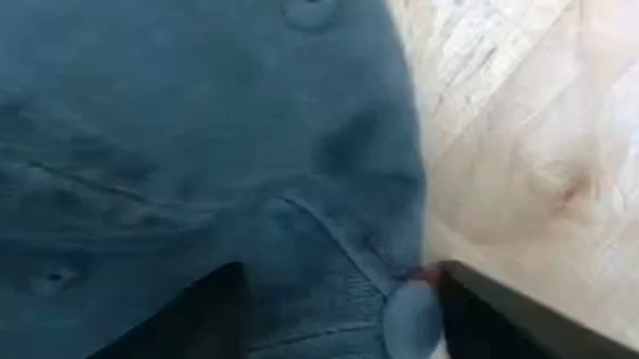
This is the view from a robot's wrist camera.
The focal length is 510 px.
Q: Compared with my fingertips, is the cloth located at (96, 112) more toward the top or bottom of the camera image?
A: The cloth located at (96, 112) is nearer the top of the camera image than the fingertips.
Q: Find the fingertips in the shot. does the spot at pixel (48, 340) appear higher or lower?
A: The spot at pixel (48, 340) is lower in the shot.
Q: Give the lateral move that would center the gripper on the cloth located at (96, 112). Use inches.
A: Estimate: 2 inches left.
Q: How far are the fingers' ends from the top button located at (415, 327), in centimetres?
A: I estimate 2 centimetres.
